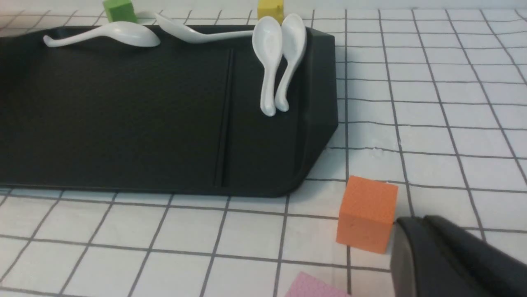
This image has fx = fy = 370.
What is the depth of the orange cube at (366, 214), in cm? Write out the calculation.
Real size ≈ 4.8 cm
Edges: (359, 247), (374, 180)
Size in pixels = √((374 - 359)² + (247 - 180)²) = 69 px
Distance from the camera = focal length · real size / size in pixels = 370 · 4.8 / 69 = 25.7 cm
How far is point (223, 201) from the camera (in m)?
0.299
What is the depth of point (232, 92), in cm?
40.8
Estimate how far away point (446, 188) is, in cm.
29.7
